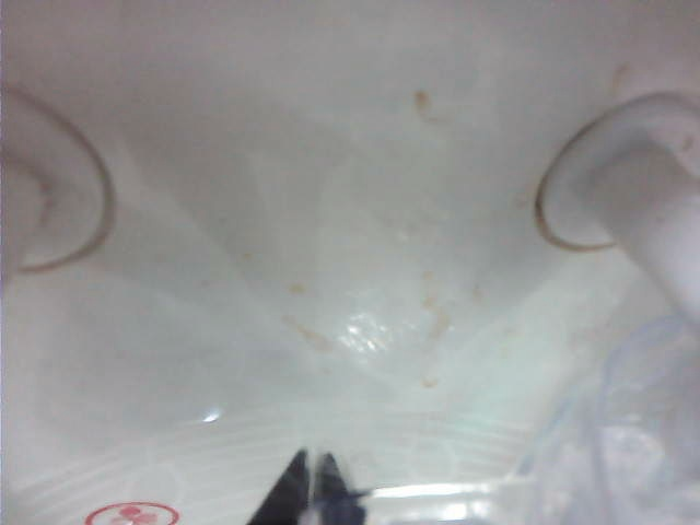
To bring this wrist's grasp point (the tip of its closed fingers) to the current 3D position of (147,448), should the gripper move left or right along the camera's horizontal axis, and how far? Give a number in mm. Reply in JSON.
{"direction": "left", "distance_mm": 42}

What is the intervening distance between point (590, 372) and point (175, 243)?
110 millimetres

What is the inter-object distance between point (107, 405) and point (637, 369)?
132mm

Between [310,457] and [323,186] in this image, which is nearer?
[323,186]

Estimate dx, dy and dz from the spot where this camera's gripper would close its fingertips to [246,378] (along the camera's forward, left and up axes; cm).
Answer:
(1.4, 1.5, 1.3)

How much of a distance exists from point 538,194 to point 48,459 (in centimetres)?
12.1

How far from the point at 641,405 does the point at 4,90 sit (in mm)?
169

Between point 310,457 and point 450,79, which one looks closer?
point 450,79

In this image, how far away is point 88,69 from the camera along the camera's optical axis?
62mm

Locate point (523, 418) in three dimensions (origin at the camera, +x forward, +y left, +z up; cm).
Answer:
(14.4, -4.7, -4.5)

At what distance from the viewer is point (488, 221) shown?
9.0cm

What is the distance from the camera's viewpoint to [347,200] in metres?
0.082

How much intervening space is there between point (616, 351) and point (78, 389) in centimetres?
12.6

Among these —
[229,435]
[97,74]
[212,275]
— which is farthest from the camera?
[229,435]

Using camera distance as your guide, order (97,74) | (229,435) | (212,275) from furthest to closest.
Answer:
(229,435)
(212,275)
(97,74)

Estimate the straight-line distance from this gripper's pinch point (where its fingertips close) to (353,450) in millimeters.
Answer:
47

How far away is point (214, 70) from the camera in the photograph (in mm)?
64

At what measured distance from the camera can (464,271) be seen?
0.099 m

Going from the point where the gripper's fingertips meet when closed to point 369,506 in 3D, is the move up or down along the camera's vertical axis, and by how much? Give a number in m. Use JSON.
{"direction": "down", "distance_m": 0.044}

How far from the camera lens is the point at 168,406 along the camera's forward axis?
11.0 cm

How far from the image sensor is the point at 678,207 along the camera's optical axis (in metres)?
0.076

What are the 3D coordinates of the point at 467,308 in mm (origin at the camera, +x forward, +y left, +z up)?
(106, -23, -10)

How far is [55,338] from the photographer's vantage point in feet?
0.294

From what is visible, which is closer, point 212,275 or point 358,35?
point 358,35

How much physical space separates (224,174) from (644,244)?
0.066 metres

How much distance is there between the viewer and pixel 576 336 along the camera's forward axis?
12.1 cm

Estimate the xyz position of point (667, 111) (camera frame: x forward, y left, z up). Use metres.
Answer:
(0.081, -0.050, 0.025)
